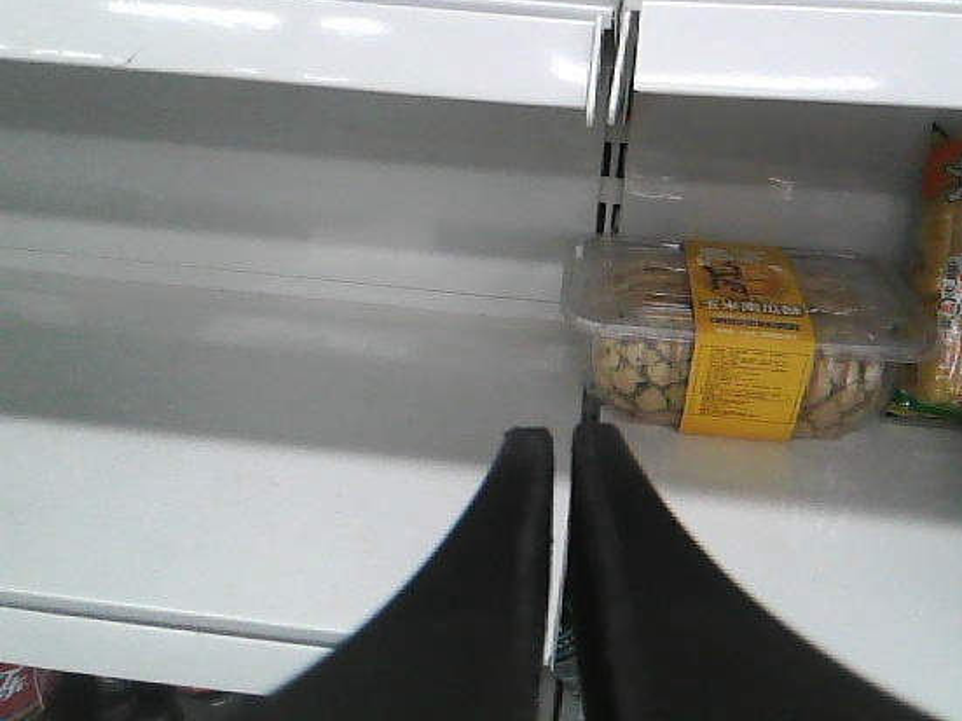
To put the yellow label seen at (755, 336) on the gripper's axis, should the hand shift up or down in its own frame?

It's down in the gripper's frame.

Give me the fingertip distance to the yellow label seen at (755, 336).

Estimated at 42.4 centimetres.

